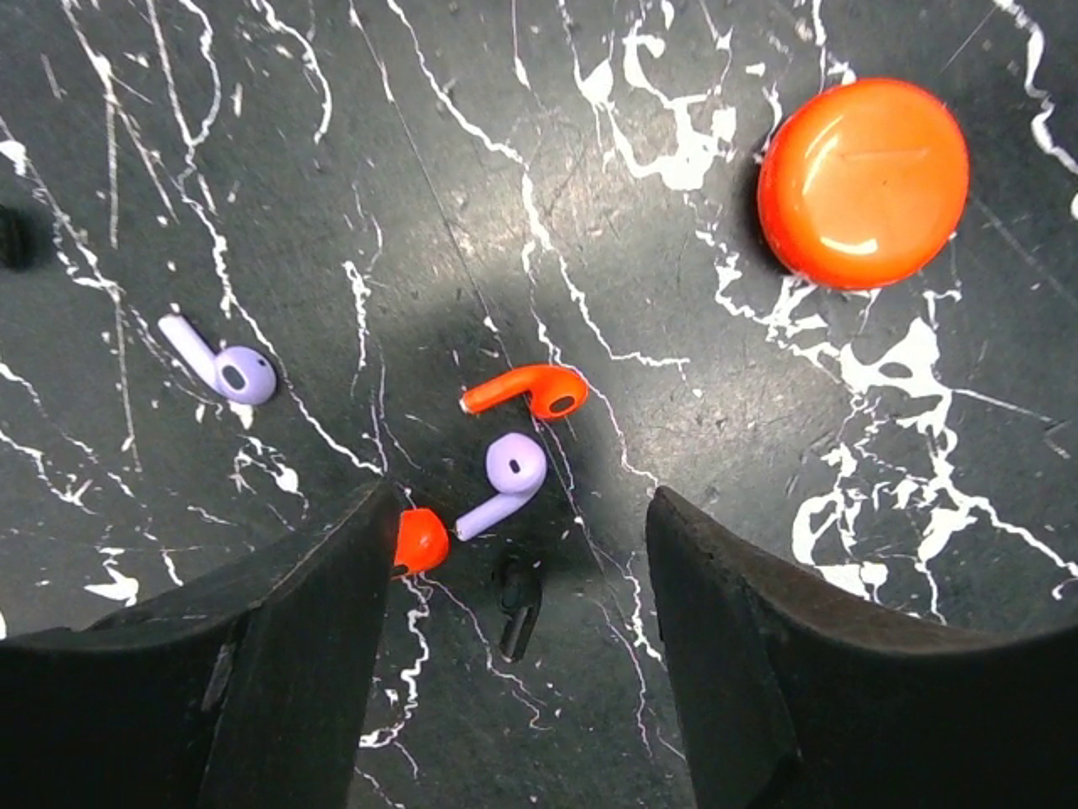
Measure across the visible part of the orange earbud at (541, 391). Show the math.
Actual span ≈ 3.1 cm
Edges: (467, 391), (588, 391)
Apparent span = 588 − 467 = 121 px
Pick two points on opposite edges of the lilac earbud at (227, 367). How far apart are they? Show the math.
Actual span ≈ 3.0 cm
Edges: (167, 337), (273, 390)
Apparent span = √((273 − 167)² + (390 − 337)²) = 119 px
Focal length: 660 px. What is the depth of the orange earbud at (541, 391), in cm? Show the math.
Distance from the camera = focal length × actual span / apparent span = 660 × 3.1 / 121 = 16.9 cm
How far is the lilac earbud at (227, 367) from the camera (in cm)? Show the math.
Distance from the camera = focal length × actual span / apparent span = 660 × 3.0 / 119 = 16.6 cm
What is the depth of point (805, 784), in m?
0.067
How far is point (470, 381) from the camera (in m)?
0.176
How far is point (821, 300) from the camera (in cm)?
17.8
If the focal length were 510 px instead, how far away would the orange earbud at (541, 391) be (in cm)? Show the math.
Distance from the camera = focal length × actual span / apparent span = 510 × 3.1 / 121 = 13.1 cm
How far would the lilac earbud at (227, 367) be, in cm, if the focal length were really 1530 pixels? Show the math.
Distance from the camera = focal length × actual span / apparent span = 1530 × 3.0 / 119 = 38.6 cm
